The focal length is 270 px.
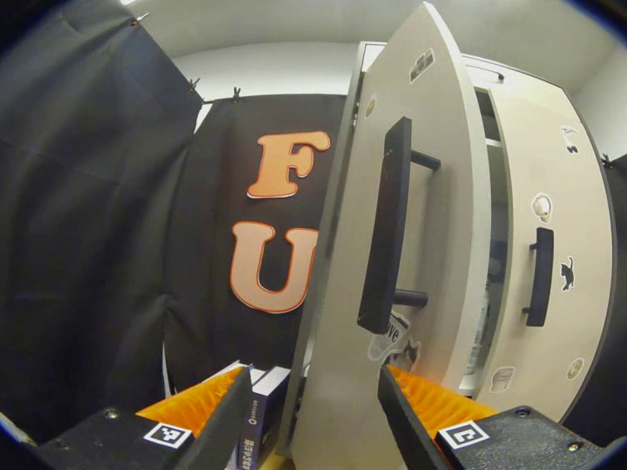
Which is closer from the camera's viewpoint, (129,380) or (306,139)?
(129,380)

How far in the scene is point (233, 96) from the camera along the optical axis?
1092 mm

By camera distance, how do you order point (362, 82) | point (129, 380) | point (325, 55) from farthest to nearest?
1. point (325, 55)
2. point (129, 380)
3. point (362, 82)

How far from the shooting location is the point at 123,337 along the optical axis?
0.592 m

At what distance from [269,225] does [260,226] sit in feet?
0.106

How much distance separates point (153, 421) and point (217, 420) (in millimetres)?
28

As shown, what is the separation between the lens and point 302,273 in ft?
2.705

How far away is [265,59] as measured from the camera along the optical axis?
1.198 m

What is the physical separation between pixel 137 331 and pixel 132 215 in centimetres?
40.7

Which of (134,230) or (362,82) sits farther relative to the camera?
(134,230)

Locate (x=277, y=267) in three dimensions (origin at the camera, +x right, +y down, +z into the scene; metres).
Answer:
(-0.117, 0.118, 0.845)

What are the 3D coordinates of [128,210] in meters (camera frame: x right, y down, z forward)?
(-0.553, -0.093, 0.651)

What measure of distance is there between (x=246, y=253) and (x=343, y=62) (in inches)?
47.77

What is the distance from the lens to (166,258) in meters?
0.830

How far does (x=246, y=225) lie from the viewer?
88.8 centimetres

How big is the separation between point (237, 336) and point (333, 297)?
2.269ft

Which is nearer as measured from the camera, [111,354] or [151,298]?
[111,354]

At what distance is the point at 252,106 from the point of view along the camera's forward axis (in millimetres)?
1043

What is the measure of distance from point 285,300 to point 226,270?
0.242m

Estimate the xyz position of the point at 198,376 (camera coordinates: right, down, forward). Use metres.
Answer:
(-0.448, 0.610, 0.813)

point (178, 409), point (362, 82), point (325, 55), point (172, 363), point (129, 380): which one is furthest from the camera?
point (325, 55)

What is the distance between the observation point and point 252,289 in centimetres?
85.5

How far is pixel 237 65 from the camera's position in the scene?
122.7 cm
